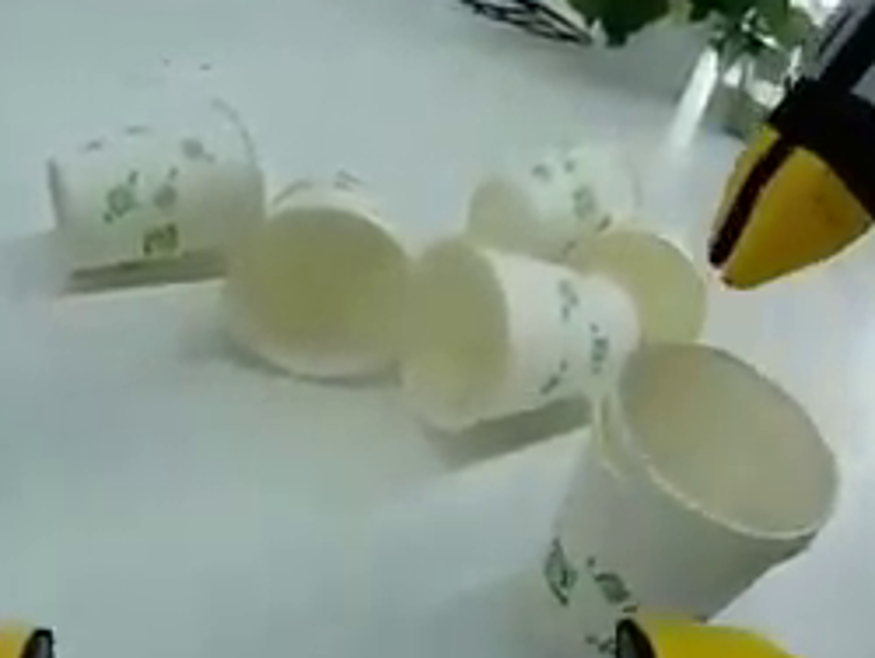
Lengthwise, the white paper cup @ (148, 194) comes in at around 3.6 in.
The real width of the white paper cup @ (148, 194) is roughly 2.5 in.
From the look of it, the white paper cup @ (148, 194) is 12.0 in from the camera.
